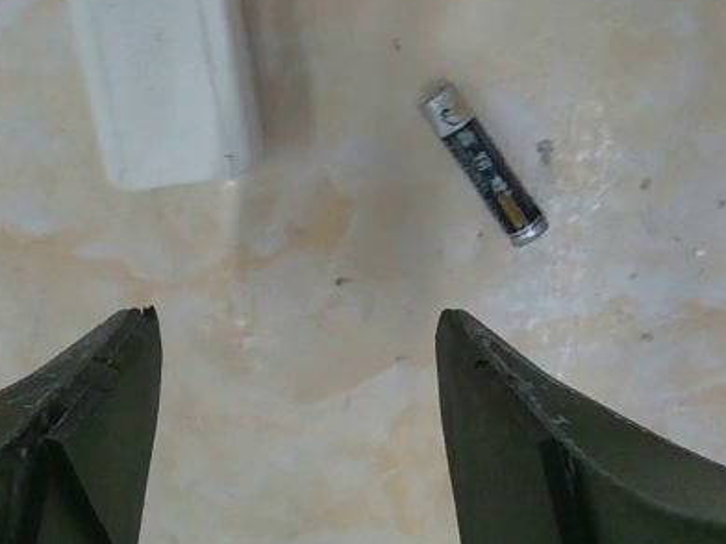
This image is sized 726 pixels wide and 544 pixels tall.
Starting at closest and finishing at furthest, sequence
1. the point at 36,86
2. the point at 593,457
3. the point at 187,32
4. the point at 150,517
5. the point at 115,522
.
the point at 593,457 < the point at 115,522 < the point at 187,32 < the point at 36,86 < the point at 150,517

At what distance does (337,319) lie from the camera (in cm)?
21.1

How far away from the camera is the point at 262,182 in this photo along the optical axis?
0.661ft

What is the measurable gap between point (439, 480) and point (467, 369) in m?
0.112

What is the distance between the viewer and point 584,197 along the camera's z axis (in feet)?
0.656

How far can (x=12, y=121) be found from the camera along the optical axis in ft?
0.652

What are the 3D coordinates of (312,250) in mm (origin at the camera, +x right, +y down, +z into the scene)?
(-13, -6, 206)

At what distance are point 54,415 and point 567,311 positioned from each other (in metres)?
0.146

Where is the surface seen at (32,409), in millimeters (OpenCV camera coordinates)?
(-39, 16, 93)

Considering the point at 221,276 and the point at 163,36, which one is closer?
the point at 163,36

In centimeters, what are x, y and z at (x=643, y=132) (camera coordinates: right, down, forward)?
(6.7, -3.4, 19.5)

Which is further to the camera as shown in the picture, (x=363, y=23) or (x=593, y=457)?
(x=363, y=23)

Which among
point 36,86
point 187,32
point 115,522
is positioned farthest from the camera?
point 36,86

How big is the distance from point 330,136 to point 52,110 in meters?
0.071

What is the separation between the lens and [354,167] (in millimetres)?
200

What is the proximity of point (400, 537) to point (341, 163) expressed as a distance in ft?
0.349

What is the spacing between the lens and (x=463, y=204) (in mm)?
202

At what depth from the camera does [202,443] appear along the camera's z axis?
223mm

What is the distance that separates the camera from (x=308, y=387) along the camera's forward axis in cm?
21.7

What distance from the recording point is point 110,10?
169 millimetres

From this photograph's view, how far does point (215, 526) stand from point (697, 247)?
150mm

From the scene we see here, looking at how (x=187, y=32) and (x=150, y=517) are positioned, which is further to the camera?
(x=150, y=517)
